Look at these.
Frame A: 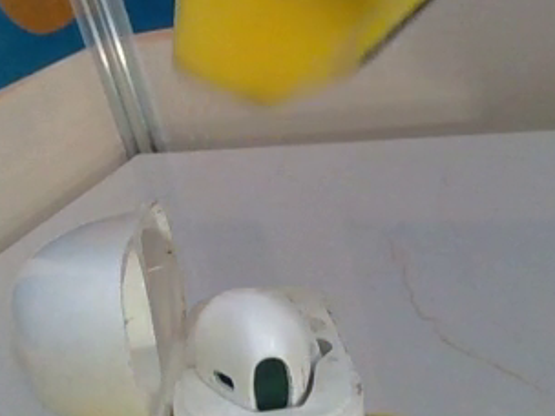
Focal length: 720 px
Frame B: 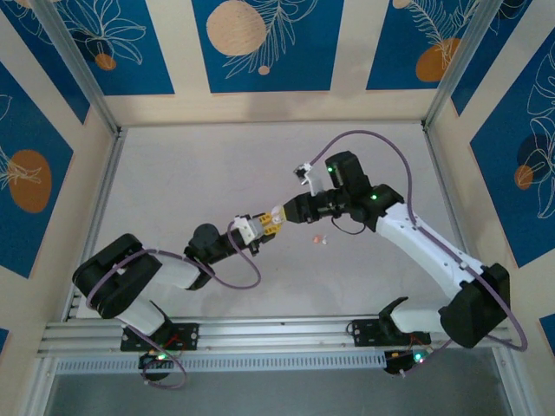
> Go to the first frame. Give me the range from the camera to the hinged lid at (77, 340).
roughly 0.074 m
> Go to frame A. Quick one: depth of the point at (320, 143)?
roughly 0.779 m
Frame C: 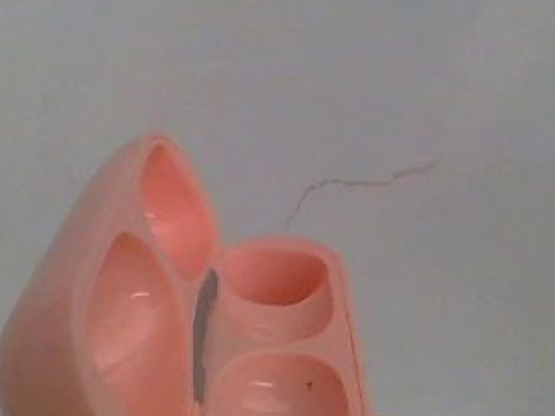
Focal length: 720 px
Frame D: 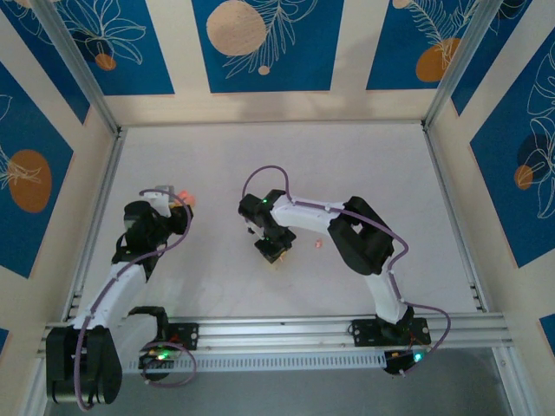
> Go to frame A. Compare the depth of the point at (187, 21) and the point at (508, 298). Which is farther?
the point at (508, 298)
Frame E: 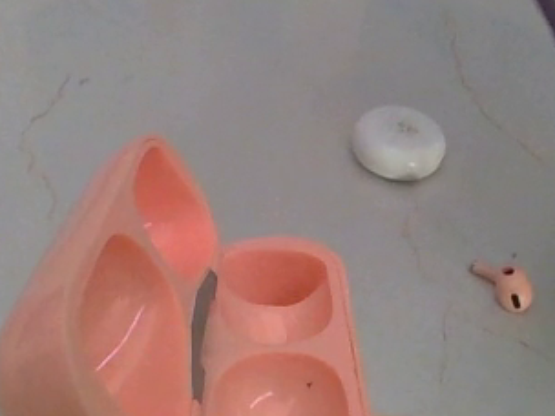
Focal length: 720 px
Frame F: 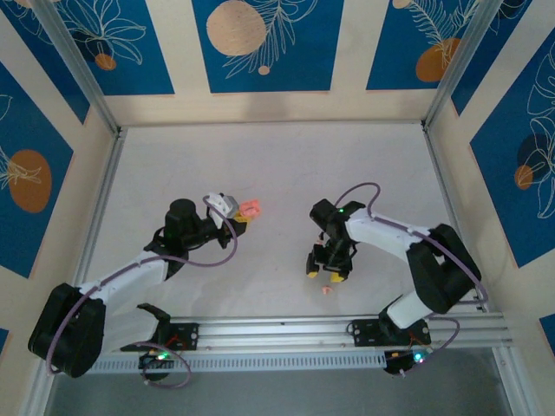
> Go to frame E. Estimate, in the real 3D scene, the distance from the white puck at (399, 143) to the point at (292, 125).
roughly 0.066 m
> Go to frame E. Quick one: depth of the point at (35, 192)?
roughly 0.356 m
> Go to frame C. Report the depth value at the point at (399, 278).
roughly 0.292 m
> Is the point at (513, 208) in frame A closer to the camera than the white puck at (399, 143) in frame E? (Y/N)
N
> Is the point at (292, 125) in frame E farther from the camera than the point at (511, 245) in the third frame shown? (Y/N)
Y
